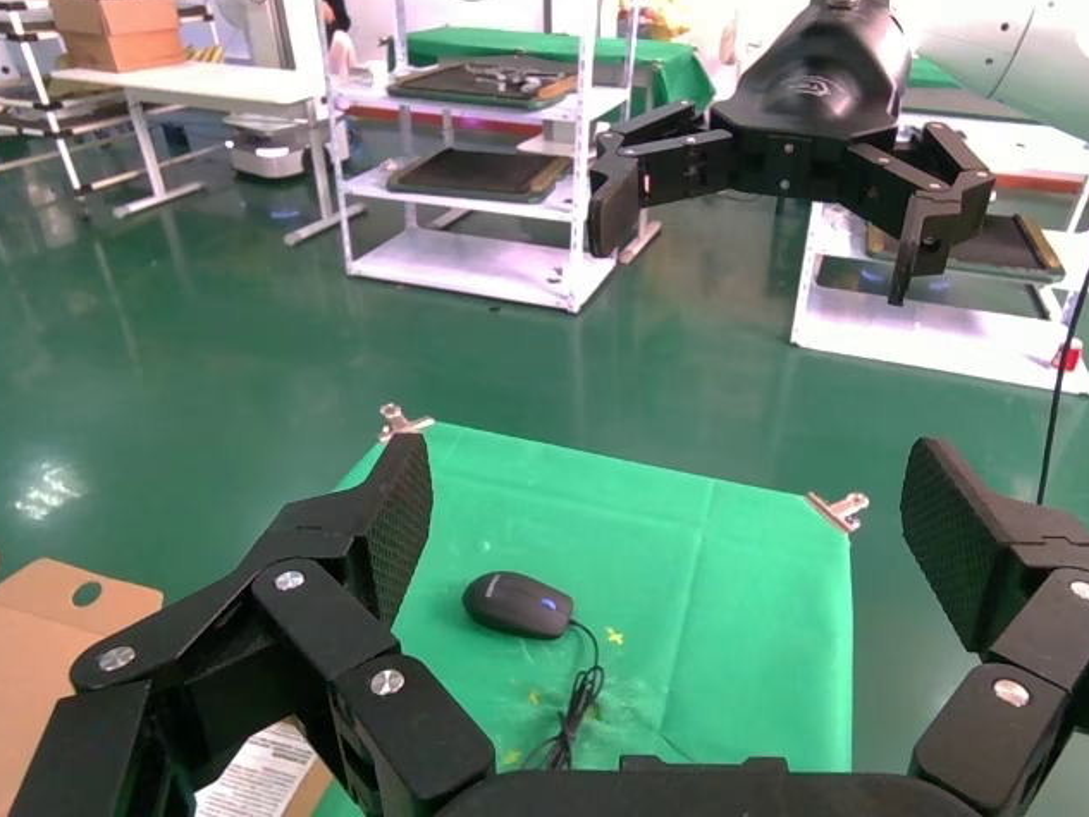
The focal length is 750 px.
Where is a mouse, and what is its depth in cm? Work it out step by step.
Location: (515, 606)
Edges: (467, 588), (568, 622)
Size in the image = sqrt((568 - 467)**2 + (622 - 588)**2) = 107 px
True size ~ 10.0 cm
Depth = focal length * true size / size in the image = 750 * 10.0 / 107 = 70.1 cm
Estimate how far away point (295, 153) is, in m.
3.58
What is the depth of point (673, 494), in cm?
87.2
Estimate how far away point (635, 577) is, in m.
0.76
